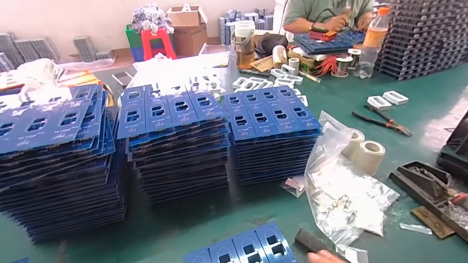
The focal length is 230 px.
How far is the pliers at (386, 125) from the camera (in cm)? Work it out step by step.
Opposite edges: (352, 111), (411, 136)
True size across the view ≈ 18.4 cm
Size in pixels = √((411 - 352)² + (136 - 111)²) = 64 px
Depth = focal length · true size / size in pixels = 230 · 18.4 / 64 = 66.1 cm
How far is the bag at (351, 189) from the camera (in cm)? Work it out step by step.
Opposite edges: (318, 119), (383, 229)
True size across the view ≈ 24.2 cm
Size in pixels = √((383 - 318)² + (229 - 119)²) = 128 px
Depth = focal length · true size / size in pixels = 230 · 24.2 / 128 = 43.5 cm
